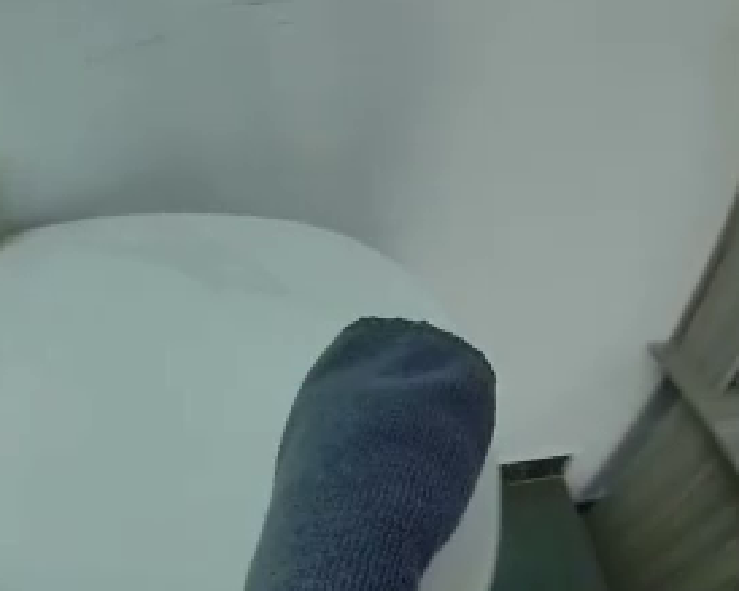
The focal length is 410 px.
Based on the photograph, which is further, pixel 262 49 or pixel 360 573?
pixel 262 49

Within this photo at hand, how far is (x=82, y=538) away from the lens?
11.5 centimetres

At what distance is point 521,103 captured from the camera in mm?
480

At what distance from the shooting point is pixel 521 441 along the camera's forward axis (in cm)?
82.5

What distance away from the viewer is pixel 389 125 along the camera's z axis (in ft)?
1.55

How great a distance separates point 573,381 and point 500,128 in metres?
0.49

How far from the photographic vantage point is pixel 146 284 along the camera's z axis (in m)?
0.28

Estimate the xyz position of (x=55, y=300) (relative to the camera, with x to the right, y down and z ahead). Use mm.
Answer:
(-245, -11, 273)

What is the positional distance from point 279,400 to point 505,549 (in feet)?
2.95

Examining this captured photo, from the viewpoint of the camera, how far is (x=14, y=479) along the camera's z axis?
135 mm

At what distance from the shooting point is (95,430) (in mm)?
163

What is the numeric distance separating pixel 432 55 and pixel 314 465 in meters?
0.47

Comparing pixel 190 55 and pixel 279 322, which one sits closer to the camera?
pixel 279 322

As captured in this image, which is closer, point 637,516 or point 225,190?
point 225,190

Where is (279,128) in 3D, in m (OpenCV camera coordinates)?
(-0.094, -0.188, 0.455)

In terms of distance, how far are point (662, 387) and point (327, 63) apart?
0.86 m

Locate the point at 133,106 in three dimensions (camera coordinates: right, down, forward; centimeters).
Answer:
(-24.4, -22.1, 40.8)

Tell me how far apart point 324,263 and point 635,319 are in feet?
2.06

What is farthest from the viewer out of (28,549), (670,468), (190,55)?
(670,468)

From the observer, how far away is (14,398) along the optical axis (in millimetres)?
182

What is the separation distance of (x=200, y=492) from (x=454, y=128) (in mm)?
470

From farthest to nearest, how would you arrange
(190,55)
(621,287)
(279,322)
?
(621,287) → (190,55) → (279,322)

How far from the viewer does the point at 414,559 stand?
0.246ft
